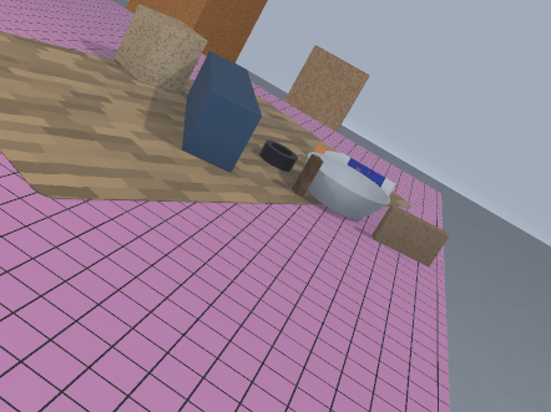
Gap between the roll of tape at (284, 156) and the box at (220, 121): 0.047 meters
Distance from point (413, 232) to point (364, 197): 0.069 meters
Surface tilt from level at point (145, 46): 90 degrees
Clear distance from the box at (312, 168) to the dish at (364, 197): 0.005 meters
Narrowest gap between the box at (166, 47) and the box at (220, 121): 0.008 meters
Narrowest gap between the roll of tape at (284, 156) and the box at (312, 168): 0.057 meters
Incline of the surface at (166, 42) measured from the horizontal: 90 degrees
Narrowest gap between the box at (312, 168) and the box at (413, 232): 0.092 meters
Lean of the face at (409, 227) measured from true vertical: 0 degrees
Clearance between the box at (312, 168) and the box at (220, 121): 0.083 meters
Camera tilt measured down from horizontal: 18 degrees
